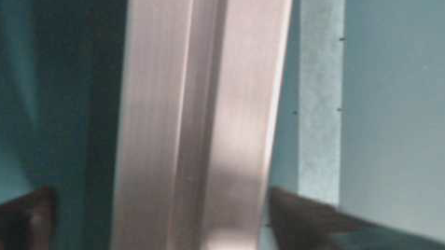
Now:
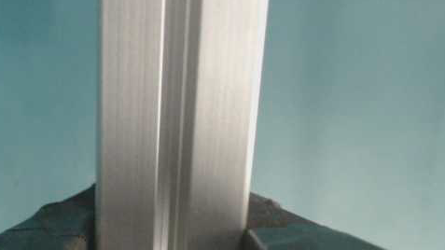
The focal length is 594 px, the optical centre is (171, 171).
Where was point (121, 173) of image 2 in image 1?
moved
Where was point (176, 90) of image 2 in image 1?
moved
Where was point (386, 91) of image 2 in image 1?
out of view
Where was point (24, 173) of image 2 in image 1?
out of view
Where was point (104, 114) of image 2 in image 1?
moved
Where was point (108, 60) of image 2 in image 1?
moved
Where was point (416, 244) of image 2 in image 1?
out of view
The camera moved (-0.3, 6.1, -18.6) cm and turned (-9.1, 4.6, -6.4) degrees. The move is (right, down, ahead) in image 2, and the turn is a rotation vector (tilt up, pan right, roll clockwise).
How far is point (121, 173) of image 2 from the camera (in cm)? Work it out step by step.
Match in image 1: it moved, so can't triangulate
Depth ~ 11.5 cm
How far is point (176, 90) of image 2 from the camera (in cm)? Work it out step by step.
Match in image 1: it moved, so can't triangulate
Depth ~ 11.5 cm
